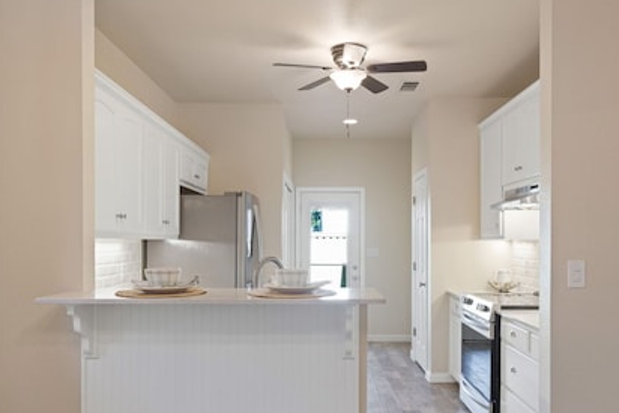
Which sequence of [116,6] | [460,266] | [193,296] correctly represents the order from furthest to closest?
[460,266] → [116,6] → [193,296]

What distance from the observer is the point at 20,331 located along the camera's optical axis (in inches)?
93.7

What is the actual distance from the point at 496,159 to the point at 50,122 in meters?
3.42

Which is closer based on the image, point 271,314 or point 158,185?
point 271,314

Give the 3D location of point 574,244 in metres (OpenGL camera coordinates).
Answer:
(1.19, -0.17, -2.35)

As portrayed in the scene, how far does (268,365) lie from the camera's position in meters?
2.35

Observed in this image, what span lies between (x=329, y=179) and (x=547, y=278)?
5.00 meters

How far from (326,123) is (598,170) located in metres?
4.20

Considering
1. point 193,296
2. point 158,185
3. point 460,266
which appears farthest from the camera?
point 460,266

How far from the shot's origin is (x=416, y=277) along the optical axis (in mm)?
5904

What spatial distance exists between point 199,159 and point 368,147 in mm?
2930

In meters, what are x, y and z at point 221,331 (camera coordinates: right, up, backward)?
(-0.39, -0.56, -2.36)

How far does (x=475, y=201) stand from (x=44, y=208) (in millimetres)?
3774

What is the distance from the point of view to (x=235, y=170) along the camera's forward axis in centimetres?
544

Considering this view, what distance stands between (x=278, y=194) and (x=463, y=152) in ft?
6.04

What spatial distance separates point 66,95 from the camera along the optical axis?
2455 millimetres

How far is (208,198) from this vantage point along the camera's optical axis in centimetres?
447

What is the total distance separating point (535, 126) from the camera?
12.0 ft

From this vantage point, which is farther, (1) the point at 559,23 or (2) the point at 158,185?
(2) the point at 158,185

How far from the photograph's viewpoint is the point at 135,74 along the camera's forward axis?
4261 mm

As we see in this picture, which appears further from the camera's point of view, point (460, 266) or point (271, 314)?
point (460, 266)

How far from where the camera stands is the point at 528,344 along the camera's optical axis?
3136 millimetres

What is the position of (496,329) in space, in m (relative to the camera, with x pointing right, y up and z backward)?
(1.32, -0.87, -3.68)
